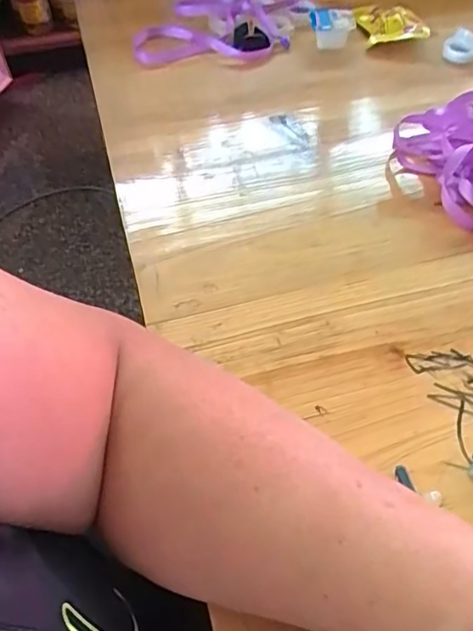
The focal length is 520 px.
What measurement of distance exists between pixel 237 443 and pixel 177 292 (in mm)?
181

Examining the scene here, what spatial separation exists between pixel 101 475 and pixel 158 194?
0.983 ft

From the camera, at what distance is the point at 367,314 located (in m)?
0.36

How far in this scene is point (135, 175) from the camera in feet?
1.53

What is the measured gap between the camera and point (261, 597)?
0.679 ft

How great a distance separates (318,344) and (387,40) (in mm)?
401

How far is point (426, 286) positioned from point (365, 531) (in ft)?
0.74

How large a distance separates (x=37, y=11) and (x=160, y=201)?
208.5cm

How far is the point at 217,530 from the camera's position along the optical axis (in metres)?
0.20

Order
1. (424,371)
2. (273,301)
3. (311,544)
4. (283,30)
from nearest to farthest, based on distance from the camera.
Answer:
(311,544) < (424,371) < (273,301) < (283,30)

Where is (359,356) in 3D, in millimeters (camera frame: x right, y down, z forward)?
(79, 27, 337)

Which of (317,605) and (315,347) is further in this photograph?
(315,347)

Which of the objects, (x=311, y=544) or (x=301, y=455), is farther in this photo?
(x=301, y=455)

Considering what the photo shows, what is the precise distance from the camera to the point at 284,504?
201 millimetres

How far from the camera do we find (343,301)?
14.40 inches

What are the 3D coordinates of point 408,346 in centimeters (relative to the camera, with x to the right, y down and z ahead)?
(11.1, 2.1, 34.2)

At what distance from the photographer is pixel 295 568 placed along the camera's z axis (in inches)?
7.67

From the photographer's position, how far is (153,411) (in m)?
0.23

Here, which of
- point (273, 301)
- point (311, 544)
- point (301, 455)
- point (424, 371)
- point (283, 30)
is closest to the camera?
point (311, 544)

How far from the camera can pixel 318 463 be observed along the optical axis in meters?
0.21

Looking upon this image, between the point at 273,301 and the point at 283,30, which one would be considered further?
the point at 283,30

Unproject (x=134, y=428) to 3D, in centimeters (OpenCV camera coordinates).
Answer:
(-4.4, 5.0, 22.6)

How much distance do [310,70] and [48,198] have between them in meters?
1.26
